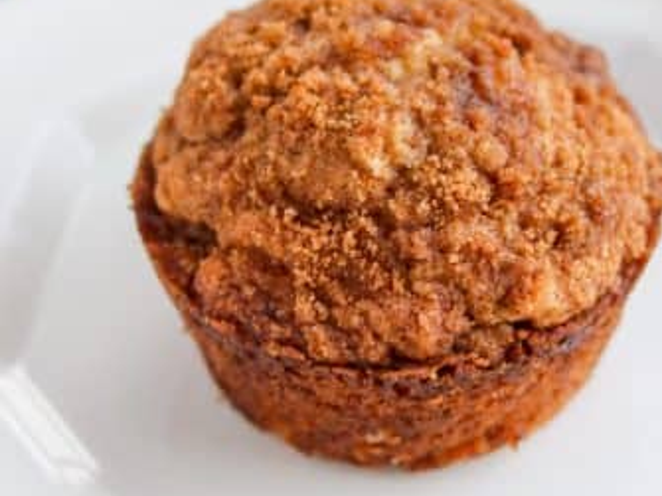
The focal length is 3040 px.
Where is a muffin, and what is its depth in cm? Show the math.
Position in the image: (398, 214)
Endpoints: (141, 159), (639, 269)
Apparent span = √((639 - 141)² + (269 - 159)²) = 510 px
True span ≈ 7.0 cm
Depth = focal length × true span / apparent span = 3040 × 7.0 / 510 = 41.7 cm
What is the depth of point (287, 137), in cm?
41.5
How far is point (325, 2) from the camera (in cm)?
43.5
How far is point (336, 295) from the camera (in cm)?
40.8
